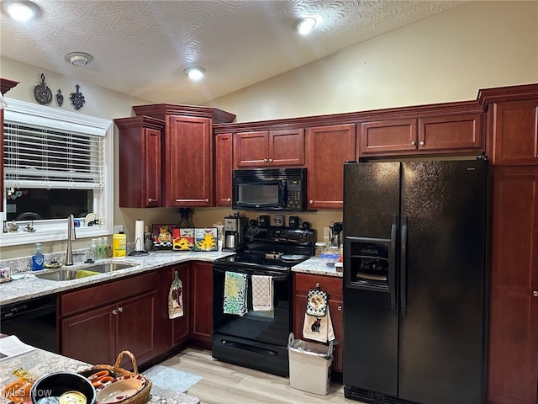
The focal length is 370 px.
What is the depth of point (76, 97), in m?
3.252
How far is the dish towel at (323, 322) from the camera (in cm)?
290.8
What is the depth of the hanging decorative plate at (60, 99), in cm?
311.3
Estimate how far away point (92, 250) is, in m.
3.387
